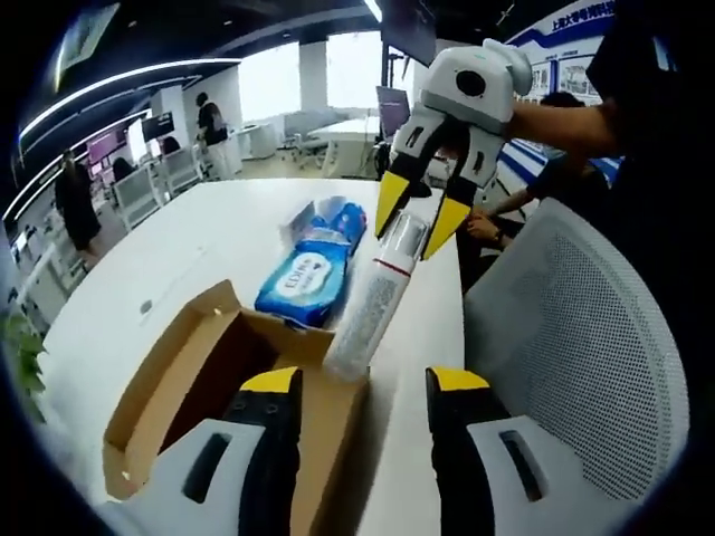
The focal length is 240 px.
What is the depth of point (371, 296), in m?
0.144
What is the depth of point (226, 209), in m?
0.653
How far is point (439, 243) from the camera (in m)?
0.153
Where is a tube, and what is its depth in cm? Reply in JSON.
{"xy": [374, 296], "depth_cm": 14.4}
